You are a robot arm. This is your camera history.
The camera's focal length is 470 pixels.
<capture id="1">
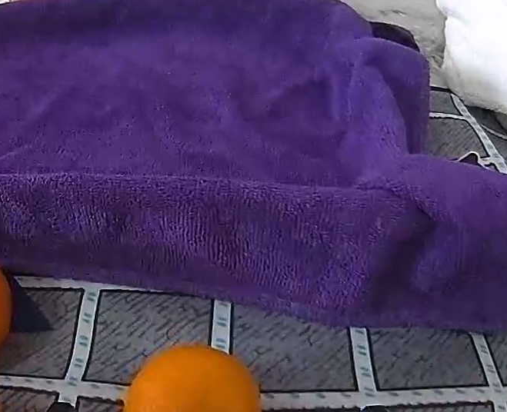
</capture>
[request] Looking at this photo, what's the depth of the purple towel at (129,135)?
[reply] 21.0 cm.
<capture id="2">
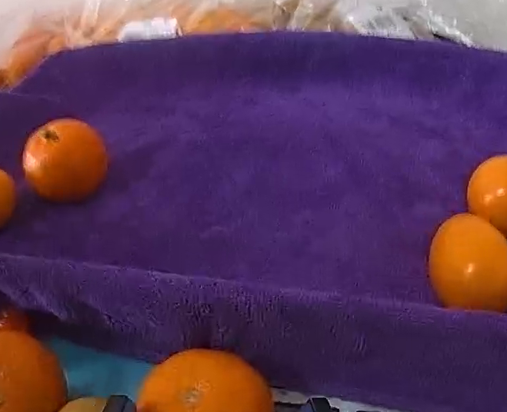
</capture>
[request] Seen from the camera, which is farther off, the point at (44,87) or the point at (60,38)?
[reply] The point at (60,38).
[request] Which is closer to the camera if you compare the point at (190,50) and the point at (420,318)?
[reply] The point at (420,318).
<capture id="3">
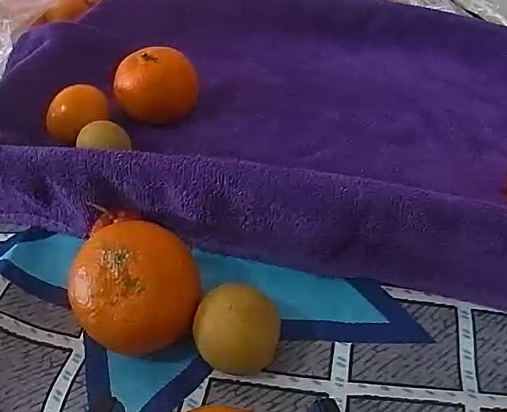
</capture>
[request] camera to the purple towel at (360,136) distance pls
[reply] 22.5 cm.
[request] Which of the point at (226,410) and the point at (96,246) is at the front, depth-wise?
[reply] The point at (226,410).
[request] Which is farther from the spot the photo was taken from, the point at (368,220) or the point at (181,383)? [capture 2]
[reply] The point at (368,220).
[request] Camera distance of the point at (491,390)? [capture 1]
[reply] 12.5 cm.
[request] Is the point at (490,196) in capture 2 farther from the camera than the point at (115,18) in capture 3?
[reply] No.
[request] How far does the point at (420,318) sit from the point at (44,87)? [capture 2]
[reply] 28.2 cm.
